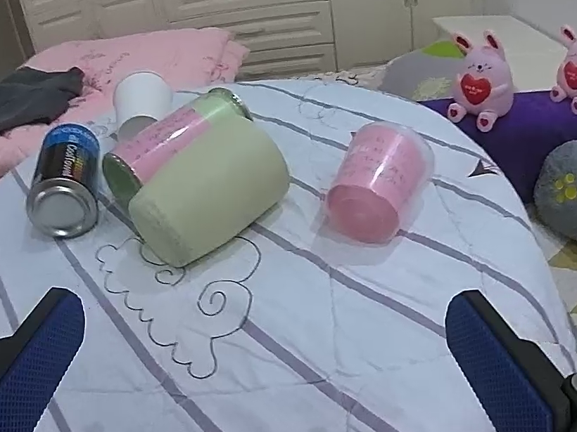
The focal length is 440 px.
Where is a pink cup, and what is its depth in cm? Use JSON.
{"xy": [389, 163], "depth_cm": 28.5}
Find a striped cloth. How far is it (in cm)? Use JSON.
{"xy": [260, 416], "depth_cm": 19.8}
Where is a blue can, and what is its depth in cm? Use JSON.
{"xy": [60, 198], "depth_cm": 33.4}
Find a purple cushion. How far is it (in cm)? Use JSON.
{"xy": [537, 125], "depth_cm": 66.4}
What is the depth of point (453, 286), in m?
0.247
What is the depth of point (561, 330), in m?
0.227
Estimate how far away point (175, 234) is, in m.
0.277
